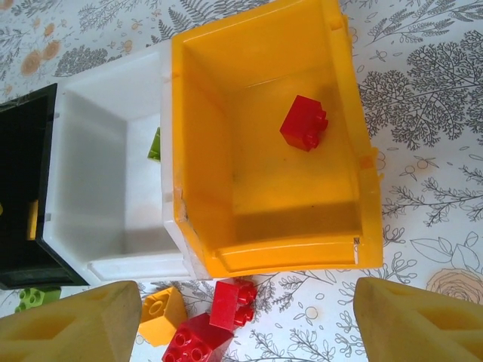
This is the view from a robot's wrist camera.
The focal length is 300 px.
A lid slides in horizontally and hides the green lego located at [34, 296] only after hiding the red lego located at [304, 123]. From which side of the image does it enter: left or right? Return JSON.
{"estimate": "right"}
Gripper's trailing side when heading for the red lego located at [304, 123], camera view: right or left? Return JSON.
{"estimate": "left"}
